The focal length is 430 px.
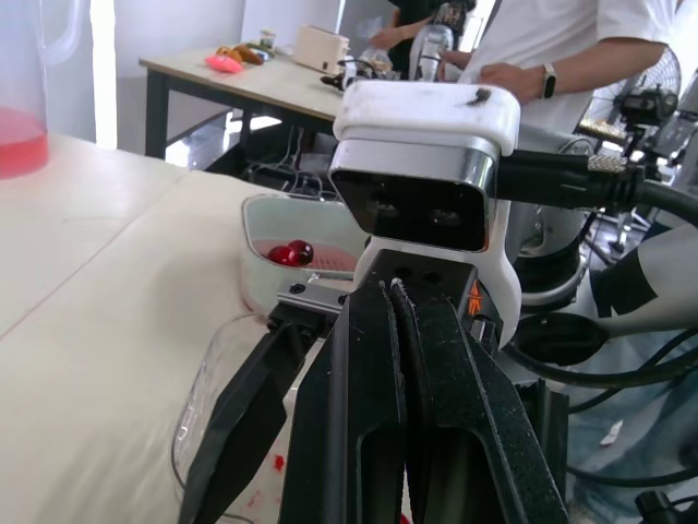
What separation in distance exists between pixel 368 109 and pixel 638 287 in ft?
0.81

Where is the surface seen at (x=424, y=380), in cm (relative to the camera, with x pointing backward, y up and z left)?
(-6.3, -1.7, -1.1)

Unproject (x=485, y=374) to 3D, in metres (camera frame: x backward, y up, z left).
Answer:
(-0.065, -0.017, -0.021)

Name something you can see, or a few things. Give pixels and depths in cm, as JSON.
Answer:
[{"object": "colander", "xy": [333, 260], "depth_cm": 49.5}]

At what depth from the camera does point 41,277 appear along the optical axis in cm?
38.6

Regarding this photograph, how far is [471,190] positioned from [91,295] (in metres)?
0.39

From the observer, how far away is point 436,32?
1.36 meters

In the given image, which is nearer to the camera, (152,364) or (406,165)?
(406,165)

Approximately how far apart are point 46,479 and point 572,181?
0.31 meters

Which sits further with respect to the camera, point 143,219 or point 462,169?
point 143,219

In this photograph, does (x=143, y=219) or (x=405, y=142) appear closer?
(x=405, y=142)

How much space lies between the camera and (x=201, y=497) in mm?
86

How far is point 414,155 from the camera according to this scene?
105mm

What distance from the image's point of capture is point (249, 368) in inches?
4.48

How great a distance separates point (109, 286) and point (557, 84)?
898mm

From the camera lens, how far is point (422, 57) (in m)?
1.36

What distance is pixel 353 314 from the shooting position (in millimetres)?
78

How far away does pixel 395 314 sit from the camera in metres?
0.08
